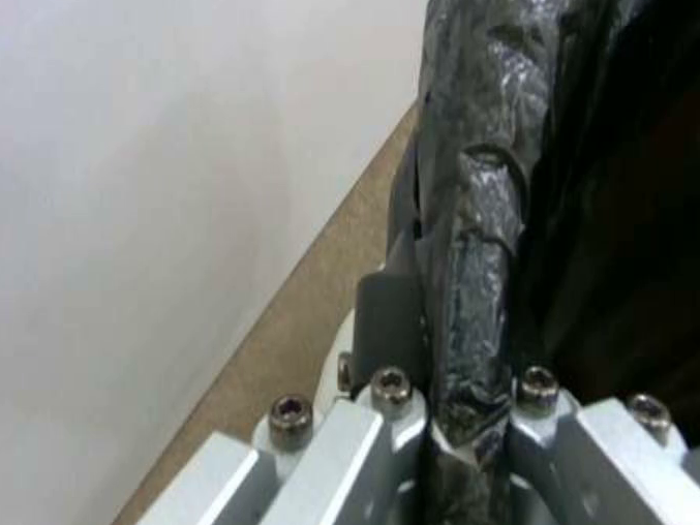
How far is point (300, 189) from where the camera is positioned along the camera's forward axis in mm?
529

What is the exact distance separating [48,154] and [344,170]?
0.375m

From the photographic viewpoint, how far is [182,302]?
426mm

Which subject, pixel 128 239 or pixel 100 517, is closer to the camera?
pixel 128 239

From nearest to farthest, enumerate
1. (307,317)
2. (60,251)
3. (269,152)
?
1. (60,251)
2. (269,152)
3. (307,317)

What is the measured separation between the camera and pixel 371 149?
0.658 metres

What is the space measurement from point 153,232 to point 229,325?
16.8cm

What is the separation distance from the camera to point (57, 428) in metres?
0.359

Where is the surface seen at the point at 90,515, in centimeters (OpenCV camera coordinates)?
(-21.5, 15.8, 43.4)

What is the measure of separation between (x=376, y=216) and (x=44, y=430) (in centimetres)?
39.8

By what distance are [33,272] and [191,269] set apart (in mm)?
139

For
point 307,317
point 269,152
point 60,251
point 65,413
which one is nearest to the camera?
point 60,251

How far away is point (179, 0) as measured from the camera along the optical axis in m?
0.287

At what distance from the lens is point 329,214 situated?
0.627m

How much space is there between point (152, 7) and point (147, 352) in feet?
0.707

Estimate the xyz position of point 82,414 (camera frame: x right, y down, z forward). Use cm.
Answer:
(-19.2, 8.2, 37.5)

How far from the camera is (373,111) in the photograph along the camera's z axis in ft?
2.014

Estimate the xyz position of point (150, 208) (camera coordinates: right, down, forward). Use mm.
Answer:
(-133, -27, 347)

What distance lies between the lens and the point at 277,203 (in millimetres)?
498

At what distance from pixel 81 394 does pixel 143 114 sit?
0.528 ft

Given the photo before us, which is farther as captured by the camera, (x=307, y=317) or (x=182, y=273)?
(x=307, y=317)

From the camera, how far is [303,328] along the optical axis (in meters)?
0.570

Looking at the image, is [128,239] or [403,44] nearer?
[128,239]
